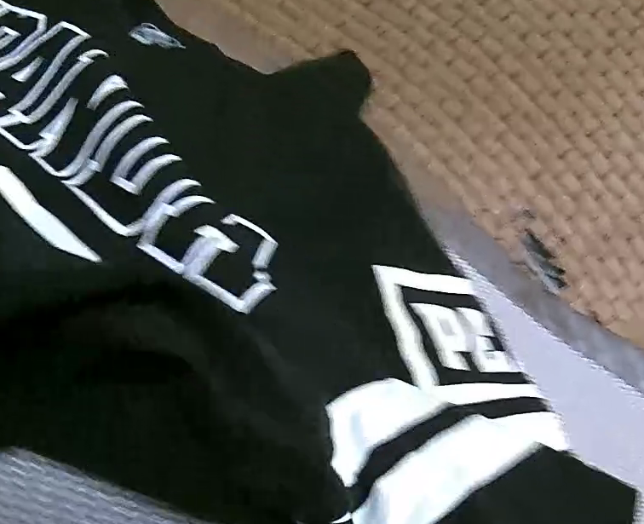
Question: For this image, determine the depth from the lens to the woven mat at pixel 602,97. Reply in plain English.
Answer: Somewhere near 0.349 m.

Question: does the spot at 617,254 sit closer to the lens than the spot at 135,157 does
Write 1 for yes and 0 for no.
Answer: 0

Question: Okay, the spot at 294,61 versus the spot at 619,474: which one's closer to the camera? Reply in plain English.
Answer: The spot at 619,474, by the look of it.

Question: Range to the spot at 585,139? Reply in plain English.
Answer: It's about 0.356 m away.

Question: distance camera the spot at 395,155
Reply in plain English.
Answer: About 0.393 m from the camera.

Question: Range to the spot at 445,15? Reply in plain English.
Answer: Roughly 0.372 m.

